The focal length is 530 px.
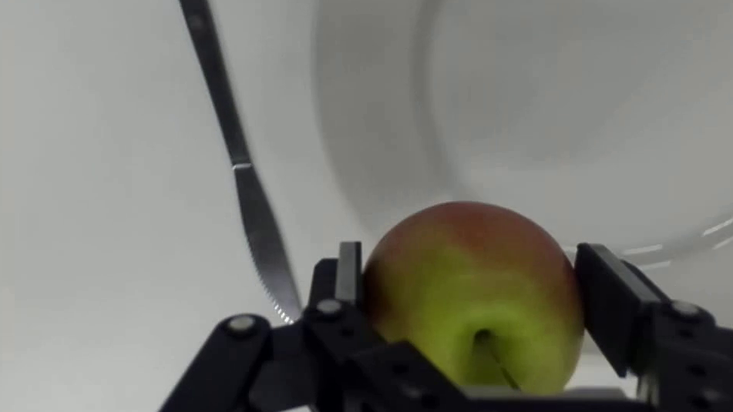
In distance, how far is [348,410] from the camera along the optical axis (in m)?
0.10

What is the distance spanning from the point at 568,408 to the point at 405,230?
74mm

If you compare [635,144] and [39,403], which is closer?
[635,144]

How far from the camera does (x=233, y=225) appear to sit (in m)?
0.26

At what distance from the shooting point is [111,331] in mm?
288

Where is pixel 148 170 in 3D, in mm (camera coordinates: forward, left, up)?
(253, 105, 17)

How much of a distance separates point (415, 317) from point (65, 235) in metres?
0.21

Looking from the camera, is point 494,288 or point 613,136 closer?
point 494,288

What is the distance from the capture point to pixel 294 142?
0.796 ft

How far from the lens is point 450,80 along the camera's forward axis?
0.22 m

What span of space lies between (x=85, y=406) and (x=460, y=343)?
268 millimetres

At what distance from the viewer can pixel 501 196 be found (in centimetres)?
23.6

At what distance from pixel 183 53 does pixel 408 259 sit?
0.15 metres

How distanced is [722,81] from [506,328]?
154 mm

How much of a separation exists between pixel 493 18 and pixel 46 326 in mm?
280

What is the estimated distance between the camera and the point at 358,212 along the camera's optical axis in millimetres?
226

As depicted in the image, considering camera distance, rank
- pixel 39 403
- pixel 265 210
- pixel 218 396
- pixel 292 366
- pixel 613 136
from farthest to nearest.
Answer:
pixel 39 403
pixel 265 210
pixel 613 136
pixel 292 366
pixel 218 396

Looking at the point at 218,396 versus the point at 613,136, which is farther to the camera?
the point at 613,136

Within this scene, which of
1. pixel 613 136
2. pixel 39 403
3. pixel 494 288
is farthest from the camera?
pixel 39 403

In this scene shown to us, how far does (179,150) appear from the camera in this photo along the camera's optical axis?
0.816 feet

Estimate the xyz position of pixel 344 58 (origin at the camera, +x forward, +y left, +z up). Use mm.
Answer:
(207, 9, 58)

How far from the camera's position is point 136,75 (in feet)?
0.78

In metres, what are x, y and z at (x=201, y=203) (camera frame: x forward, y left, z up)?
(0.257, 0.080, 0.001)
